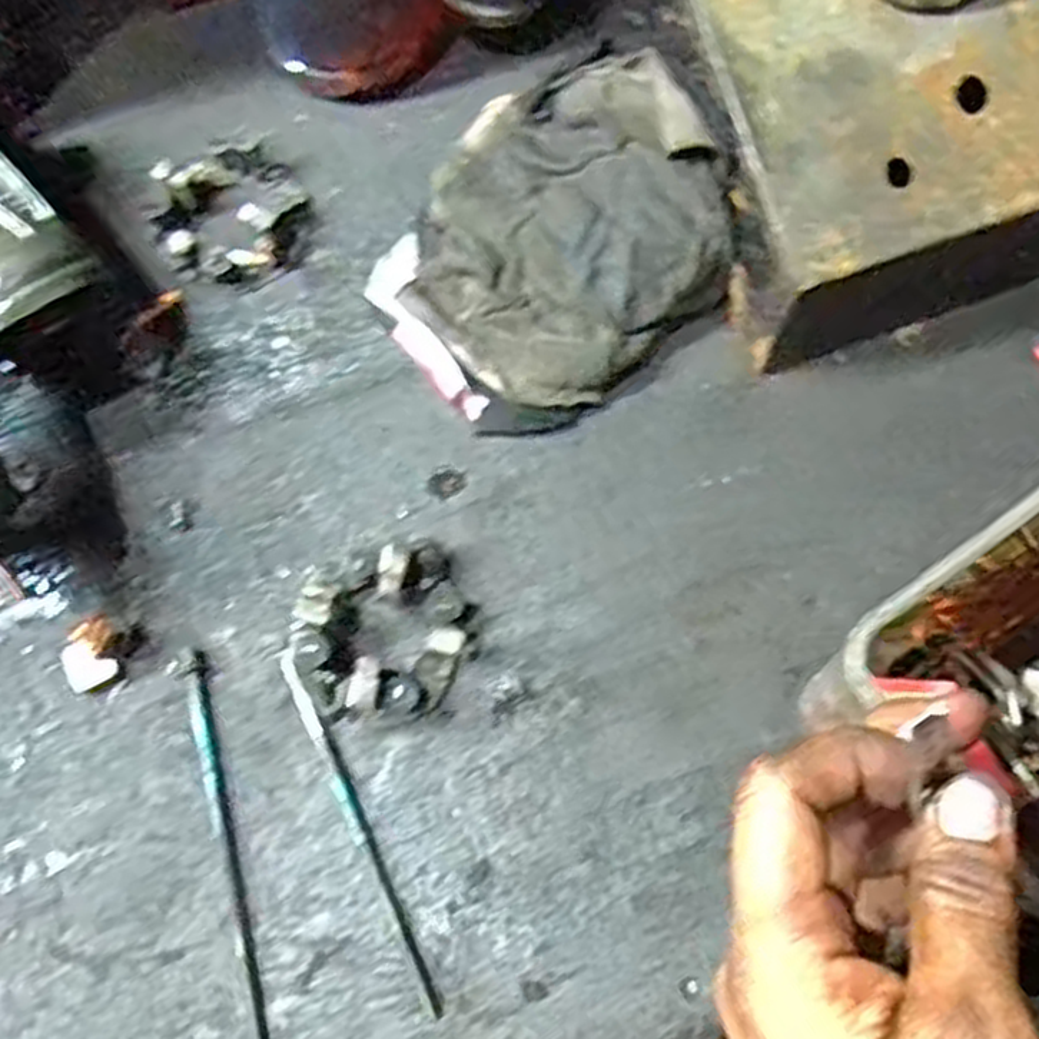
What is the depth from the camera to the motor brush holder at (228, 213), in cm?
45.9
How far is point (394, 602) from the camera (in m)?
0.39
